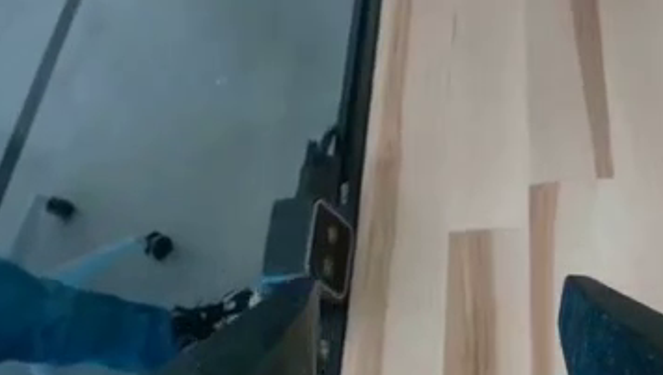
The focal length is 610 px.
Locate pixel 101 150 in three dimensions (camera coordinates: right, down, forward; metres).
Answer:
(-0.630, -0.102, 1.732)

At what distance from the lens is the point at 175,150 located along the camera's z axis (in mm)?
1623

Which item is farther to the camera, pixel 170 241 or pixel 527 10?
pixel 170 241

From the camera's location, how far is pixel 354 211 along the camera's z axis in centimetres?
35.9

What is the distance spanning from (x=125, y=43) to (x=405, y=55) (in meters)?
1.689

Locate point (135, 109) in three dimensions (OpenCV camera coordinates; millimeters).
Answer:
(-546, -219, 1757)

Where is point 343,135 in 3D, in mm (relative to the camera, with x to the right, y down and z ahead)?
(9, -33, 388)

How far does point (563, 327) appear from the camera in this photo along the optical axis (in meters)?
0.100

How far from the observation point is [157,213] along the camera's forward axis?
5.067ft

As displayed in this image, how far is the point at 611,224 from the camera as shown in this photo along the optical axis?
0.973 ft

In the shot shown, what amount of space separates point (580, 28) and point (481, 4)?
0.224 feet

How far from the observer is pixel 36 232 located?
1.679 meters

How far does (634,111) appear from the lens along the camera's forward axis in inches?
12.57

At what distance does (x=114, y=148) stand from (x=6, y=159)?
15.69 inches

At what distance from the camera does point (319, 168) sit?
344mm

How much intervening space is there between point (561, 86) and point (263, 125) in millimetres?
1243

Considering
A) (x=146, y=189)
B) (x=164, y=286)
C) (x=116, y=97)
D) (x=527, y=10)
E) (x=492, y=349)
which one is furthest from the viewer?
(x=116, y=97)

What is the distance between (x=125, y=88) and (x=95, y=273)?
0.575 m

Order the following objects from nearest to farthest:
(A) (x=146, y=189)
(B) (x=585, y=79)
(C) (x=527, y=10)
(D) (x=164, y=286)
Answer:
1. (B) (x=585, y=79)
2. (C) (x=527, y=10)
3. (D) (x=164, y=286)
4. (A) (x=146, y=189)

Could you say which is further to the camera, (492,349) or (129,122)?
(129,122)

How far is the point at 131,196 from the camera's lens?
1605 mm

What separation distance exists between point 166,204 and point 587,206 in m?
1.355

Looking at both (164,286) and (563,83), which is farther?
(164,286)
